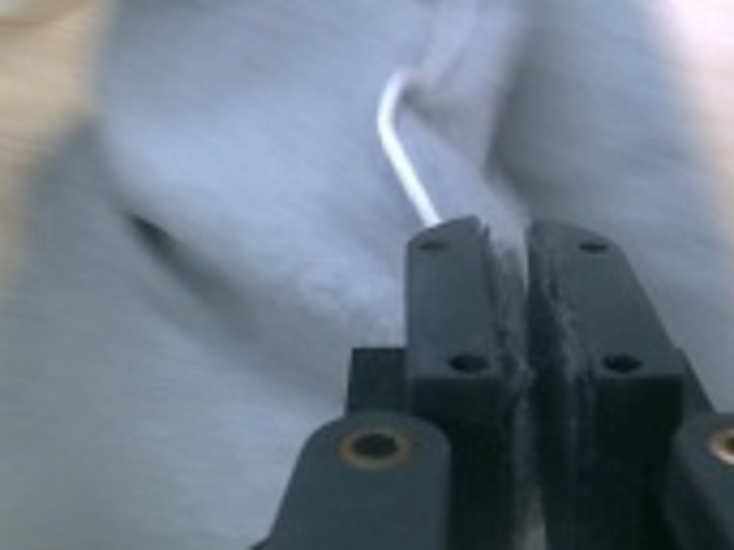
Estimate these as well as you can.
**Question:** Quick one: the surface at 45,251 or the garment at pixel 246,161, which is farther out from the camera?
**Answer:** The surface at 45,251 is further.

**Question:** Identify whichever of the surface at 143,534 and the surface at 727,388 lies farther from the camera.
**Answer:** the surface at 143,534

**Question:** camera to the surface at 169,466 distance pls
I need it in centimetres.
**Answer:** The depth is 22.9 cm.

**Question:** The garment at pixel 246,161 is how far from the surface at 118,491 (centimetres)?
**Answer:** Just about 8.8 cm.

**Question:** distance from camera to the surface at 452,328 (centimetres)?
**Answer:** Roughly 8.8 cm from the viewpoint.

